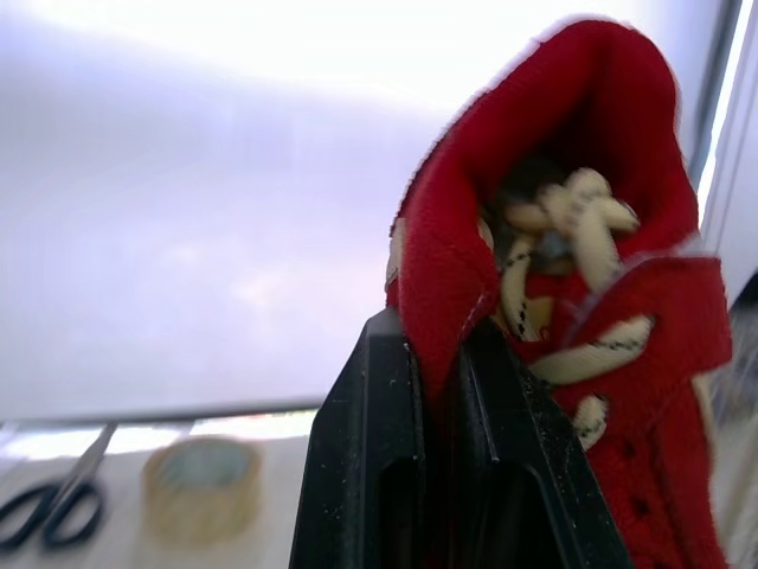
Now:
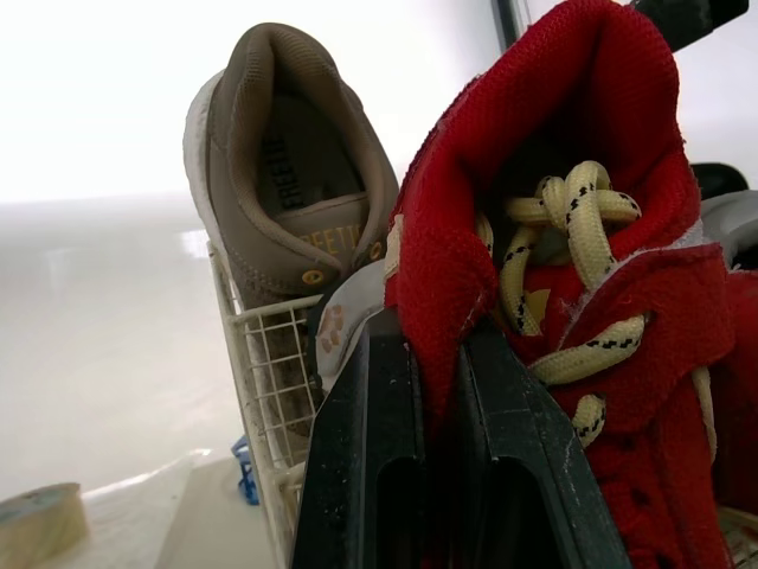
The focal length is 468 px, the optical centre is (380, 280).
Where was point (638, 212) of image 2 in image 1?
on the gripper
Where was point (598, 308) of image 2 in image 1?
on the gripper
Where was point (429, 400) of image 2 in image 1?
on the gripper
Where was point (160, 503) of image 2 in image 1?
hidden
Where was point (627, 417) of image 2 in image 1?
on the gripper
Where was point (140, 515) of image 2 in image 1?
hidden
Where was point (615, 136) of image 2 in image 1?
on the gripper
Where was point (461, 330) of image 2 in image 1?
on the gripper
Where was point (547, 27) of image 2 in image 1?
on the gripper
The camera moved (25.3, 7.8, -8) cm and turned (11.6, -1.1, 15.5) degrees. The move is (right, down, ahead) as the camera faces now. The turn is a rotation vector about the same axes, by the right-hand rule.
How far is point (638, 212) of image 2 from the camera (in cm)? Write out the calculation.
In image 1: it moves with the camera, so can't triangulate
Depth by eye: about 8.5 cm
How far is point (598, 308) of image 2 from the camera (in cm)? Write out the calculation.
In image 1: it moves with the camera, so can't triangulate
Depth by eye: about 7.8 cm
